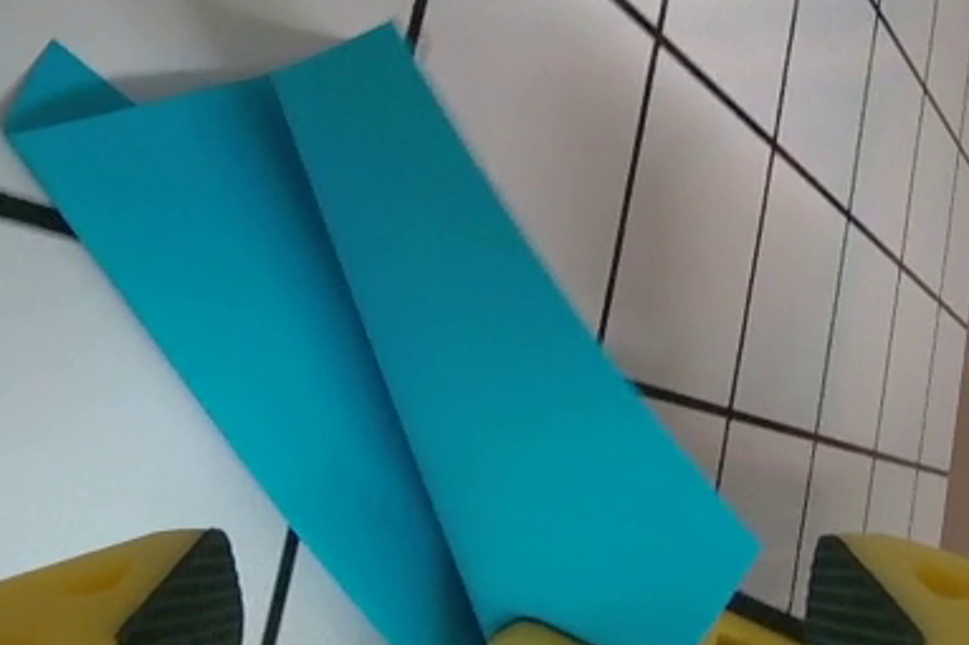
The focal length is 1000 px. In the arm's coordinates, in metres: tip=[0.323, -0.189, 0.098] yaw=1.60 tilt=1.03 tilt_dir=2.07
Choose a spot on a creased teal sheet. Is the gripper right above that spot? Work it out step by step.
Creased teal sheet: at (297, 226)
Where the gripper would land: (15, 427)
Error right in the picture ≈ 0.049 m
Error up in the picture ≈ 0.027 m
Picture right, in the arm's axes = (cos(yaw), sin(yaw)) = (cos(1.60), sin(1.60)) = (-0.029, 1.000)
Picture up, in the arm's axes = (-sin(yaw), cos(yaw)) = (-1.000, -0.029)
Move = error right × picture right + error up × picture up = 0.049 × (-0.029, 1.000) + 0.027 × (-1.000, -0.029) = (-0.028, 0.048) m
New position = tip + move = (0.323, -0.189) + (-0.028, 0.048) = (0.295, -0.141) m
Distance to move = √((-0.028)² + 0.048²) = 0.056 m
Lined up (within 0.02 m)? 0.056 ≥ 0.02, so no
